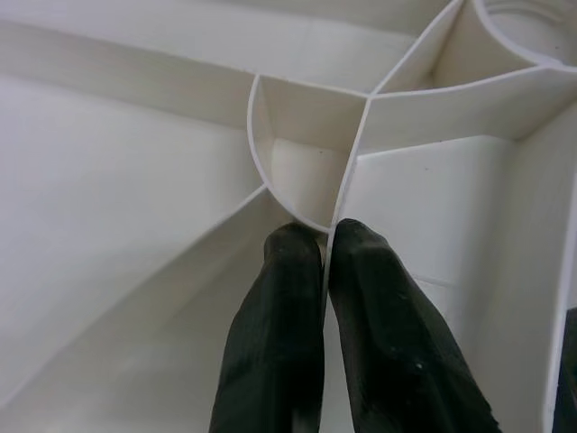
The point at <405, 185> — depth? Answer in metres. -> About 0.119 metres from the camera.
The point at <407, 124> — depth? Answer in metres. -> About 0.112 metres from the camera.
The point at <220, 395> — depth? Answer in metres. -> About 0.061 metres from the camera.
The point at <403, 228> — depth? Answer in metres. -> About 0.115 metres from the camera.
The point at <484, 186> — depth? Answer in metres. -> About 0.119 metres from the camera.
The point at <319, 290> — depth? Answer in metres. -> About 0.070 metres from the camera.
